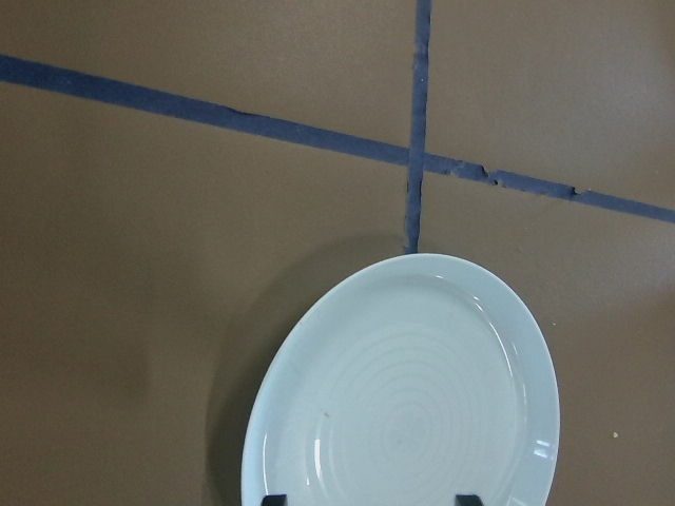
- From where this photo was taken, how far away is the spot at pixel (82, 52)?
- 0.19 m
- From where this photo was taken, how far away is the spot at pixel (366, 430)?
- 0.24 m
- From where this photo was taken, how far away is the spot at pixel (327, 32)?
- 0.24 m
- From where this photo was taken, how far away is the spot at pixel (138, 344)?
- 0.20 m
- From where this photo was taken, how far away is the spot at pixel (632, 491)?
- 0.35 m
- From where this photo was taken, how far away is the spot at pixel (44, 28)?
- 0.19 m
